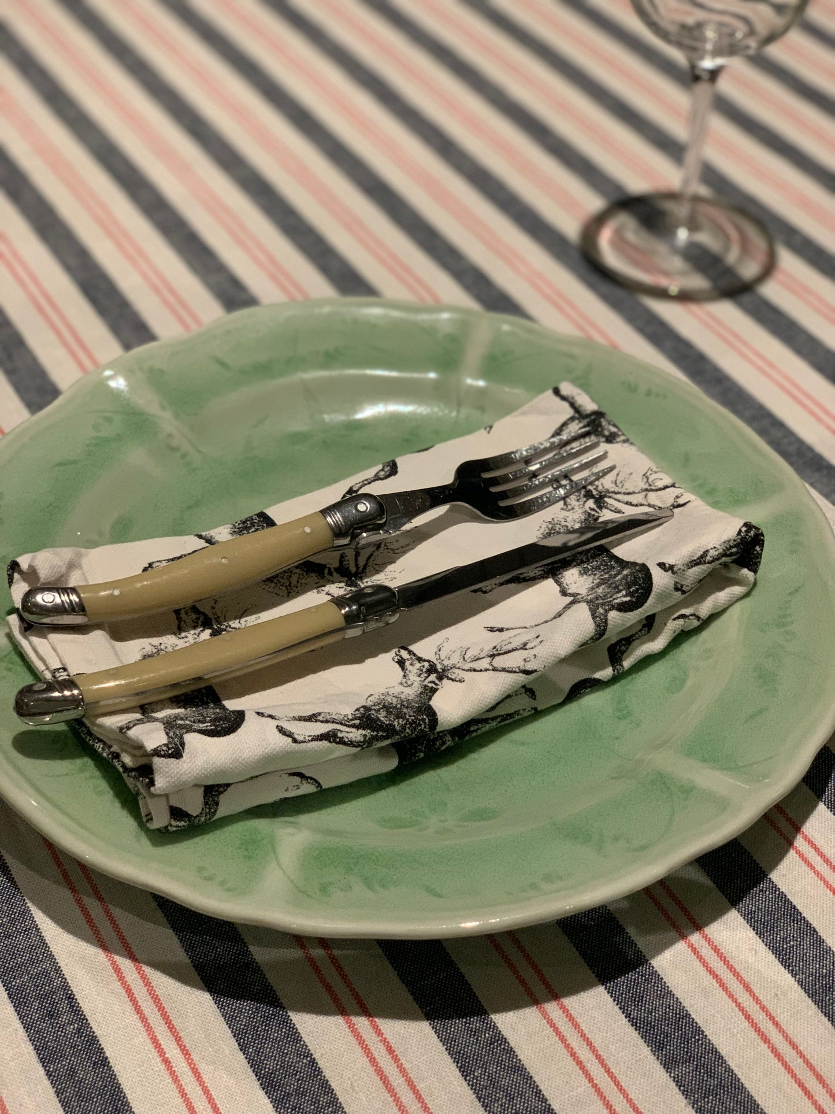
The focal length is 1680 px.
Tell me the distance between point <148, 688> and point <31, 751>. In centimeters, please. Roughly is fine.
4 cm

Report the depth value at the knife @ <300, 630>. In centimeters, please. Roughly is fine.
54 cm

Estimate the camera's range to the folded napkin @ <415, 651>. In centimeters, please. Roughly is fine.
56 cm

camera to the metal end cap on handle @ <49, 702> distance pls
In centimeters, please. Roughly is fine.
51 cm

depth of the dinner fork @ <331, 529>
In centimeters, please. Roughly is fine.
57 cm

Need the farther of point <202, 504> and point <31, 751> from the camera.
point <202, 504>

